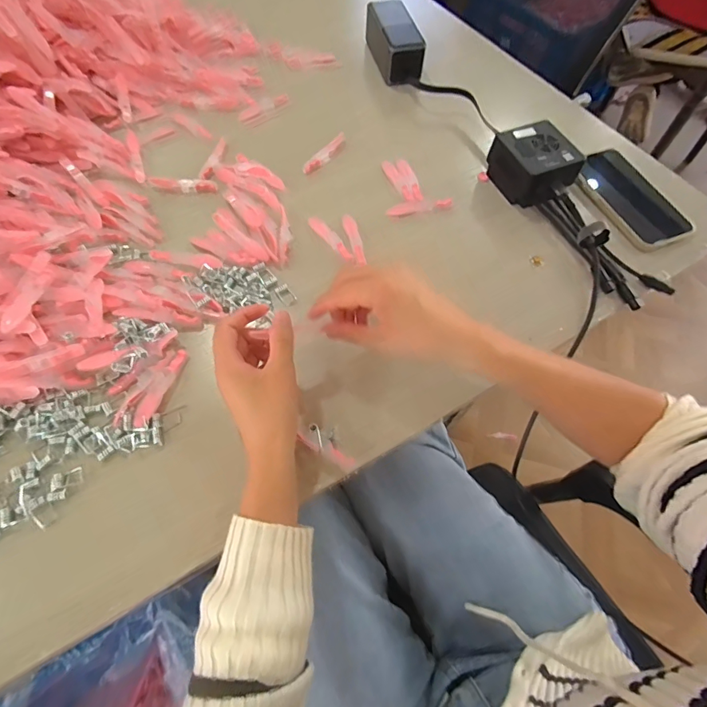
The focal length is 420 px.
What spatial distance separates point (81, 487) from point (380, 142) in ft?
1.67

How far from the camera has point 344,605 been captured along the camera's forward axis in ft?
1.23

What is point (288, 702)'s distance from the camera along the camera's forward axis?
0.836 ft

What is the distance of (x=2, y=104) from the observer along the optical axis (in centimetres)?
44.3

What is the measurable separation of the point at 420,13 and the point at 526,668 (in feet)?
2.96

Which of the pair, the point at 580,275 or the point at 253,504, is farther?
the point at 580,275

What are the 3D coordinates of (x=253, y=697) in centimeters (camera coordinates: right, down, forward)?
(-5.8, 19.8, 24.1)

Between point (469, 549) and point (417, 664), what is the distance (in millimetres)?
145

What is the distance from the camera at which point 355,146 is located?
21.62 inches

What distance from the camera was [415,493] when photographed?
0.40 m

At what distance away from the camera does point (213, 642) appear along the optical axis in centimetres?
25.8

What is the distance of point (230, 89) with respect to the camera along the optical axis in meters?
0.56

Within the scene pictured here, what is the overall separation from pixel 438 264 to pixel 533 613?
387 millimetres

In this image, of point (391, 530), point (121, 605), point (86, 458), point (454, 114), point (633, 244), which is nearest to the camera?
point (121, 605)

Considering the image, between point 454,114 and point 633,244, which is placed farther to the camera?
point 454,114

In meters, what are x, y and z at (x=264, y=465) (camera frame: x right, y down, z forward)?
(-0.063, 0.079, 0.297)

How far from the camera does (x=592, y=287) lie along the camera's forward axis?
0.43 m

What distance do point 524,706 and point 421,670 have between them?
130 mm

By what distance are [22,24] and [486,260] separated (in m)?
0.59

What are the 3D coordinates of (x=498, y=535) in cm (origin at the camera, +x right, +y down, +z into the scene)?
(14.5, 18.2, 42.3)

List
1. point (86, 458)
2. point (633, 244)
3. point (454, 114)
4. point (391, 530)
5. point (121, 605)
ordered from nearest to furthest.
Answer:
point (121, 605) → point (86, 458) → point (391, 530) → point (633, 244) → point (454, 114)

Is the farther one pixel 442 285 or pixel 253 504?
pixel 442 285

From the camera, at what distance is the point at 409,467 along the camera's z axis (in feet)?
1.32
